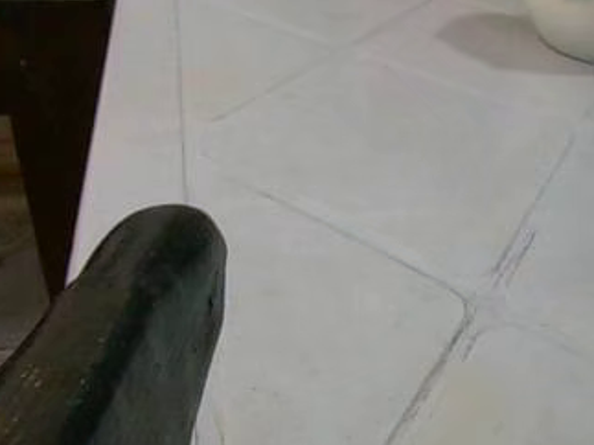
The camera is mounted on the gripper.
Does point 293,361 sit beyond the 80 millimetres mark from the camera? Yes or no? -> Yes
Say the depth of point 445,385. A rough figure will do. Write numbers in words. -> One hundred sixty millimetres
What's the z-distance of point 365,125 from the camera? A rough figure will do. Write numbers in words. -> Two hundred sixty-four millimetres
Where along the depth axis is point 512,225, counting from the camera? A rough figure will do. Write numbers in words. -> Two hundred thirteen millimetres
